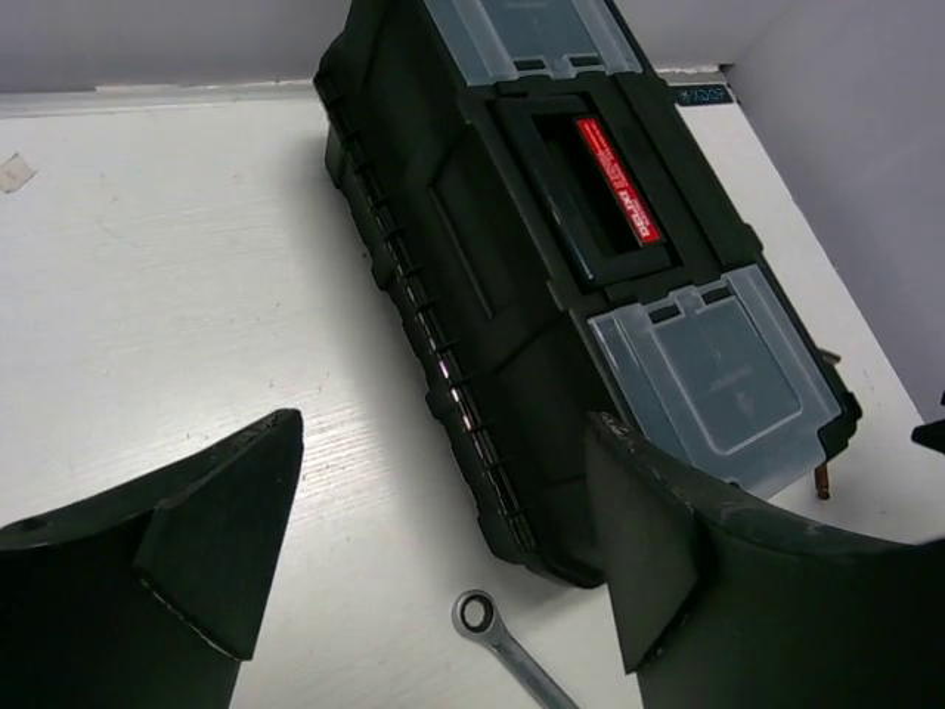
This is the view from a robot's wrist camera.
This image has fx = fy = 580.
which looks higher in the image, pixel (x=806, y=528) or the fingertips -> The fingertips.
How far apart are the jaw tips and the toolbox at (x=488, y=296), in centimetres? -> Around 19.3 centimetres.
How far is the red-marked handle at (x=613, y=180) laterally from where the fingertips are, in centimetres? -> Right by 9.3 centimetres.
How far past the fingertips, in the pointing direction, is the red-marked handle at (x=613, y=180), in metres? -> Around 0.214 metres.
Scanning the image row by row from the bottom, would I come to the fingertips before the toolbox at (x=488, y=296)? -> Yes.
